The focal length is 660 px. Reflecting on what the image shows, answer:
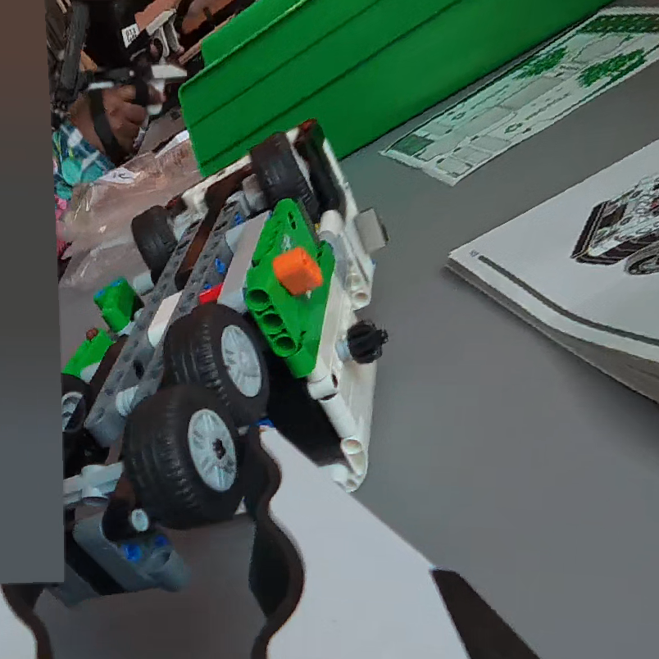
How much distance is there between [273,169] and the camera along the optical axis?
0.765ft

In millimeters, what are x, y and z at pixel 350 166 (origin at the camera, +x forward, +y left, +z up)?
(526, -5, 105)

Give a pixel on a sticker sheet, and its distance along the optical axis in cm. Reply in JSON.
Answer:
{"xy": [565, 87], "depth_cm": 45.2}

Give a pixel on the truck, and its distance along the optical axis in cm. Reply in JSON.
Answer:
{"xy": [224, 308], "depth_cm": 16.2}

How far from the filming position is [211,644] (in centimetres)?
19.6

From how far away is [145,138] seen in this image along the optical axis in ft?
3.74

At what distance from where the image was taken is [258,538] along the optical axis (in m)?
0.10

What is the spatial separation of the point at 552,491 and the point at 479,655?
130 millimetres

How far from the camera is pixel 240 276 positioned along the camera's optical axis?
19.0cm

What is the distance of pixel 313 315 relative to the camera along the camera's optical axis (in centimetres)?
20.3

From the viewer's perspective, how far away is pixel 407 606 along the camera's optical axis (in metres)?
0.09

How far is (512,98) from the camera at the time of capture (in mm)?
478

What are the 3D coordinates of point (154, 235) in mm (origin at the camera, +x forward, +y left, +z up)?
(241, 64, 32)
